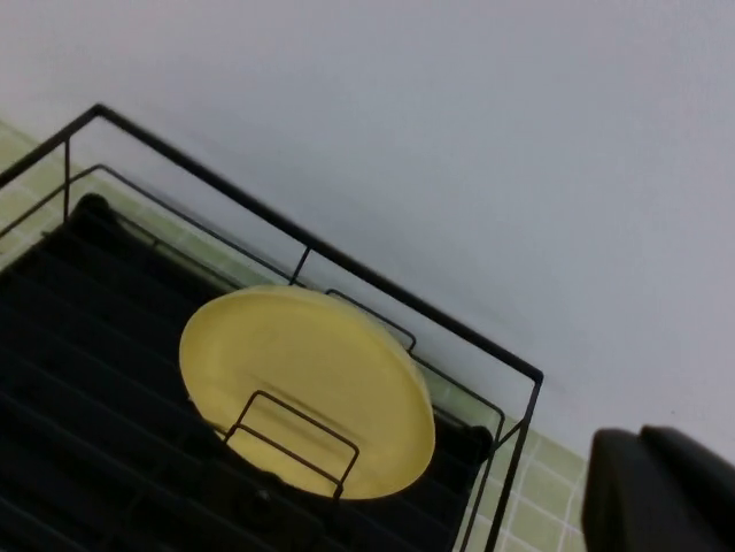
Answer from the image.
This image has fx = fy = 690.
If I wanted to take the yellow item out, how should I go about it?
Grip its rim and lift upward
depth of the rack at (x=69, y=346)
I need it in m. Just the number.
0.513
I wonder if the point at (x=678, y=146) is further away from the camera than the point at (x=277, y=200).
no
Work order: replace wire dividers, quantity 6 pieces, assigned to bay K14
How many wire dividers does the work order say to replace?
6 pieces
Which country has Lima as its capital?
Lima is the capital of Peru.
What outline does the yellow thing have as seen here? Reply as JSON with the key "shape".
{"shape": "oval"}
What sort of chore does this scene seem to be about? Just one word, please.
Dishes
